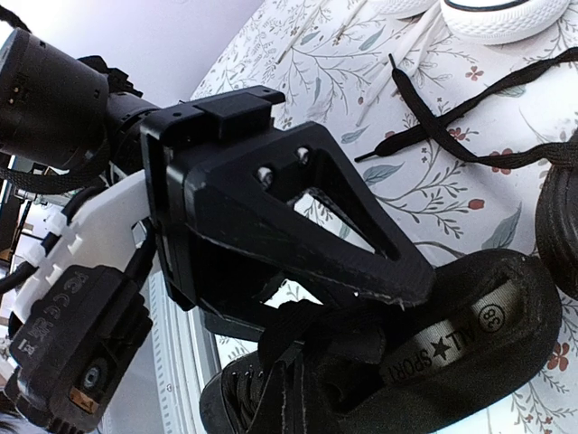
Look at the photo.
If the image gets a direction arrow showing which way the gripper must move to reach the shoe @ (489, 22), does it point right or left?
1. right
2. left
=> 1. right
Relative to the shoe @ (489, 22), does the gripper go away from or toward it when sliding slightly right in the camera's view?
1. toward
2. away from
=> 1. toward
